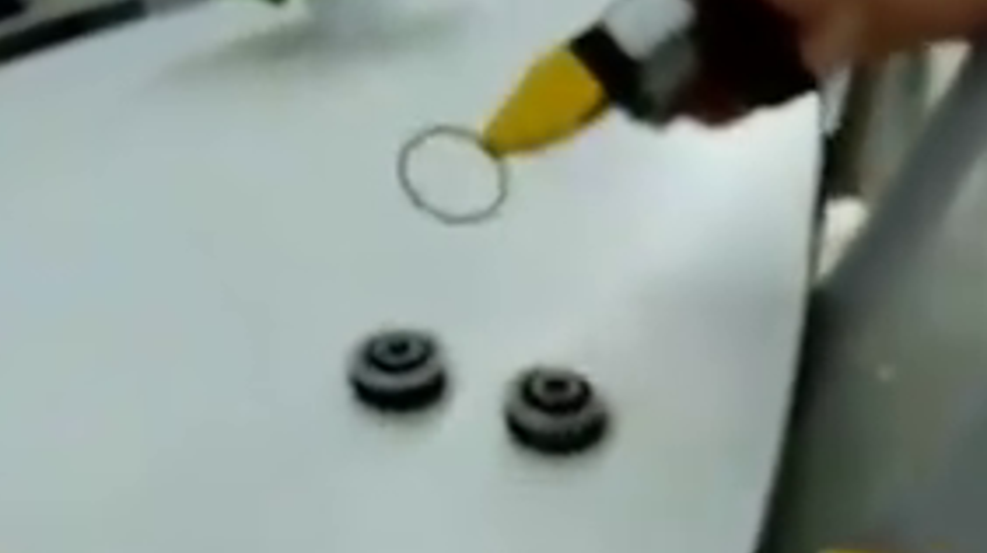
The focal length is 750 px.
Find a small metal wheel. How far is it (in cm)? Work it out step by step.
Pixel: (397, 369)
Endpoints: (351, 371), (446, 371)
Size in pixels = 446 - 351 = 95 px
Physical size ≈ 4.0 cm
Distance from the camera = focal length * physical size / size in pixels = 750 * 4.0 / 95 = 31.6 cm
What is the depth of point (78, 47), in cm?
118.0
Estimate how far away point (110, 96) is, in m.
0.844
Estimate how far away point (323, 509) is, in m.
0.267
